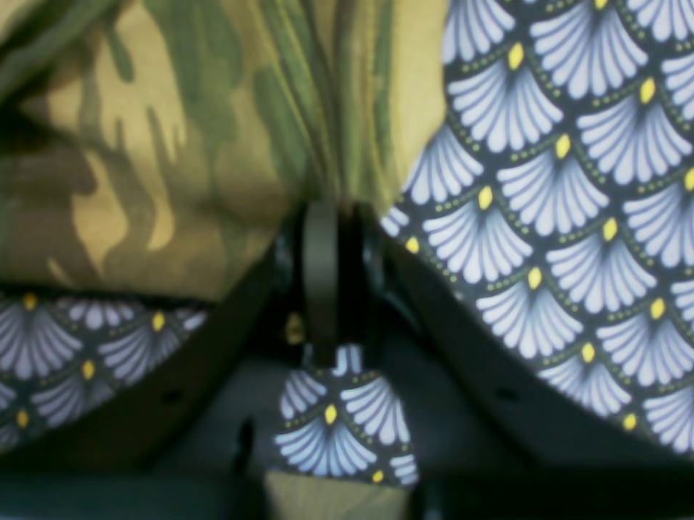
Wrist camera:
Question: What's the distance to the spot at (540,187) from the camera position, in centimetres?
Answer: The spot at (540,187) sits about 11.5 centimetres away.

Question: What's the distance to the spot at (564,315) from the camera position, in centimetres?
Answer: The spot at (564,315) sits about 12.4 centimetres away.

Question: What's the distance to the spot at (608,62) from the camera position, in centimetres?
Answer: The spot at (608,62) sits about 10.9 centimetres away.

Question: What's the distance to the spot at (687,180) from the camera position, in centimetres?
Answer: The spot at (687,180) sits about 11.6 centimetres away.

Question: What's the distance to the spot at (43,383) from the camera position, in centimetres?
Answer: The spot at (43,383) sits about 12.2 centimetres away.

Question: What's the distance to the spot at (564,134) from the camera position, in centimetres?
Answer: The spot at (564,134) sits about 11.3 centimetres away.

